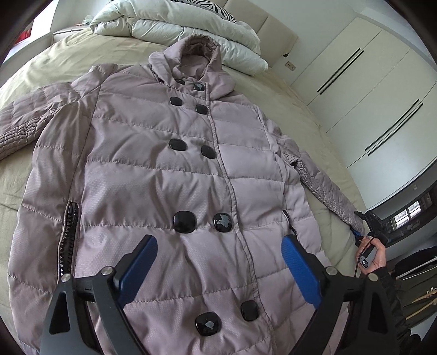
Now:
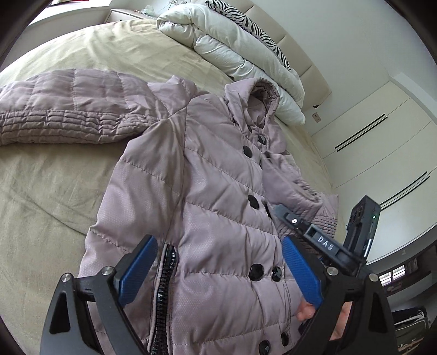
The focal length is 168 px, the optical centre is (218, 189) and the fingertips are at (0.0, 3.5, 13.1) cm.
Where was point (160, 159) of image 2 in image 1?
[60, 133]
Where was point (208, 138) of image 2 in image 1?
[121, 102]
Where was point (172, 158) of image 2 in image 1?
[70, 129]
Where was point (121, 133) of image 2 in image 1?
[38, 129]
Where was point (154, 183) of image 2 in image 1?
[55, 153]
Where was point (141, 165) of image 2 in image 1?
[47, 144]
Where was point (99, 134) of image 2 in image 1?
[26, 137]
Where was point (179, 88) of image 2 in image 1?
[93, 74]
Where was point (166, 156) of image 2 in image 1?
[64, 129]
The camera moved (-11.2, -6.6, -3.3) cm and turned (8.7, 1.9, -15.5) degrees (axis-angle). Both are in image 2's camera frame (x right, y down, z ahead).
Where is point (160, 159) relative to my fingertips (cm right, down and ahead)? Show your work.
In image 1: (60, 133)
Lens distortion: too large to triangulate
Depth by eye ≈ 16.5 cm
Right of the camera ≈ -6.1 cm
Down from the camera ≈ -3.1 cm
From the fingertips = (right, down, depth) − fingertips = (-6.1, -3.1, 16.5) − (0.0, 3.5, 13.1) = (-6.1, -6.6, 3.4) cm
Between the fingers? no
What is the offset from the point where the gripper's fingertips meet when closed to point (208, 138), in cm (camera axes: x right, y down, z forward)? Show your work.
In image 1: (121, 102)
Lens distortion: too large to triangulate
Depth by eye ≈ 26.2 cm
Right of the camera ≈ -1.7 cm
Down from the camera ≈ -8.1 cm
From the fingertips = (right, down, depth) − fingertips = (-1.7, -8.1, 26.2) − (0.0, 3.5, 13.1) = (-1.7, -11.6, 13.1) cm
Between the fingers? no
